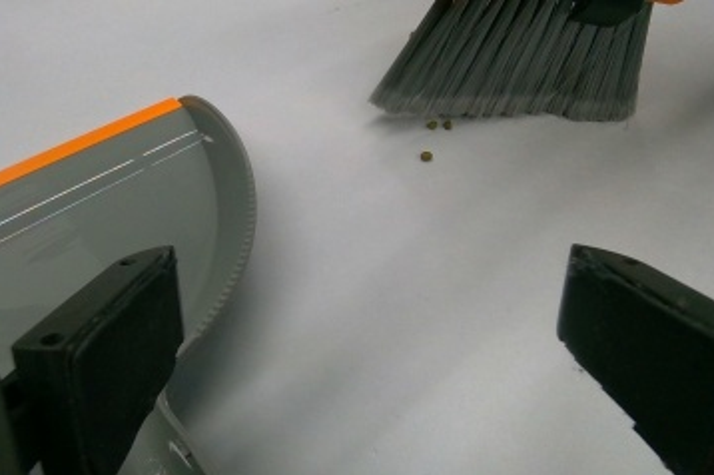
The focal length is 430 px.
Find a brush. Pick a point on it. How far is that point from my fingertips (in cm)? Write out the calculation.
Where the fingertips would meet: pixel (362, 268), depth ≈ 11.4 cm
Brush: pixel (499, 56), depth ≈ 20.7 cm
Forward = object depth - fingertip depth = 20.7 - 11.4 = 9.3 cm
Right of the fingertips ≈ 7.4 cm
Down from the fingertips ≈ -9.5 cm
Straight-line distance = sqrt(forward^2 + right^2 + down^2) = sqrt(9.3^2 + 7.4^2 + (-9.5)^2) = 15.2 cm
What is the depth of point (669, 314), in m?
0.07
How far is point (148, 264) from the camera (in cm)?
8.5
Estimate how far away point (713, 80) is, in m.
0.25
